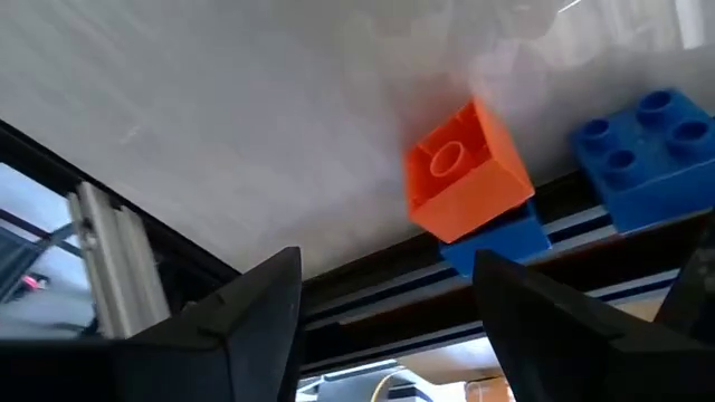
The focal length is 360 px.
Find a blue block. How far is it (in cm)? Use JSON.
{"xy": [644, 149], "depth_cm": 10.9}
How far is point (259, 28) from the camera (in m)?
0.108
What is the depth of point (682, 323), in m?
0.103
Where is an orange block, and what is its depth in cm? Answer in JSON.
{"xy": [467, 178], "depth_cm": 10.7}
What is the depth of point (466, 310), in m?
0.204
